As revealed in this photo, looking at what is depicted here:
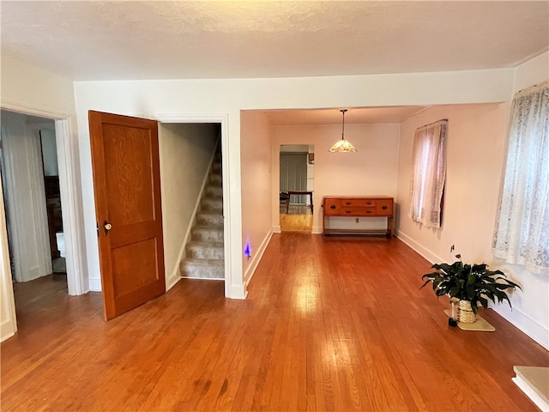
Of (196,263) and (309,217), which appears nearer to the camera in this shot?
(196,263)

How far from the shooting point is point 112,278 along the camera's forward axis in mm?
2828

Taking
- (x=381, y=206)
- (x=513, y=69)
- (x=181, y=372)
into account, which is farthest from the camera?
(x=381, y=206)

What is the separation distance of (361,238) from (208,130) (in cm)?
371

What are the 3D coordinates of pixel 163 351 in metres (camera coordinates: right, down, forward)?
(-0.87, 1.14, 2.34)

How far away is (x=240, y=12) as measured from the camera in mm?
1727

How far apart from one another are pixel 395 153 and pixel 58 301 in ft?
20.4

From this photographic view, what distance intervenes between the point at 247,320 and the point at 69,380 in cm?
140

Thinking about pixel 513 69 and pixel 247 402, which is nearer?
pixel 247 402

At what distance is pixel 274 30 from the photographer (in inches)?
76.8

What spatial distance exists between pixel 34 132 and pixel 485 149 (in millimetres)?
5343

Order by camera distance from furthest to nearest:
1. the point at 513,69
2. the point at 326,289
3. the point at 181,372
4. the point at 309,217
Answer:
1. the point at 309,217
2. the point at 326,289
3. the point at 513,69
4. the point at 181,372

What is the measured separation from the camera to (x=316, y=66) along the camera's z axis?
2635 mm

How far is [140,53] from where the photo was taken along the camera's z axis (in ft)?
7.74

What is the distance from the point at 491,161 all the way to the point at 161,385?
355 cm

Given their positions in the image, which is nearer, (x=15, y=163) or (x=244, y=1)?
(x=244, y=1)

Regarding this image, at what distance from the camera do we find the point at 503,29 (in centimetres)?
196

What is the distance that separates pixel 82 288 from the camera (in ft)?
11.2

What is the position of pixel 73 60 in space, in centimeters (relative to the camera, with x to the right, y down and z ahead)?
(-172, -125, 256)

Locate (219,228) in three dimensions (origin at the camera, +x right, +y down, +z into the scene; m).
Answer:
(-0.80, 0.33, 4.34)

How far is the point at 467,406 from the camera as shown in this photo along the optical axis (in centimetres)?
180

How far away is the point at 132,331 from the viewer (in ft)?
8.62

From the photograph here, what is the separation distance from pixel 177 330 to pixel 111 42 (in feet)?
7.73
